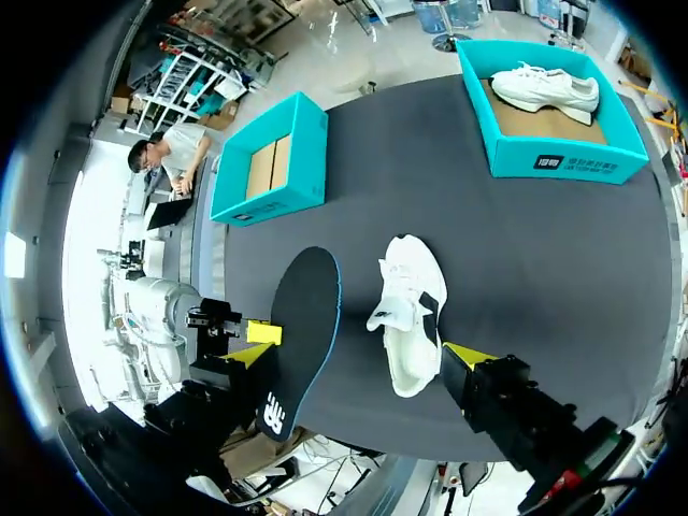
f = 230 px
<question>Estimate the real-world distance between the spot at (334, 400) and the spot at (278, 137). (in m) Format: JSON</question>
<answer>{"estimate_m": 0.824}</answer>
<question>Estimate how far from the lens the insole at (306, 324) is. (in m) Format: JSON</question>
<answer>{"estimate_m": 0.234}</answer>
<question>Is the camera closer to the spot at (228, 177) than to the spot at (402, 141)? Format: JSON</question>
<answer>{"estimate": false}</answer>
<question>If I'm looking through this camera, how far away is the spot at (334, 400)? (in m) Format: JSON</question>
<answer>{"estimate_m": 0.514}</answer>
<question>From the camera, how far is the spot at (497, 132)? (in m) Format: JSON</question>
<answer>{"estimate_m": 0.251}</answer>
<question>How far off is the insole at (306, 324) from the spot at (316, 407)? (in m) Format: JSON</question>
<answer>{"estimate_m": 0.463}</answer>
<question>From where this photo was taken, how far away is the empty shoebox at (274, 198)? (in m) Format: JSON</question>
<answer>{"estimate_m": 0.489}</answer>
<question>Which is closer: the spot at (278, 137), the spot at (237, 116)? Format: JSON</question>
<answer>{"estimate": "spot at (278, 137)"}</answer>
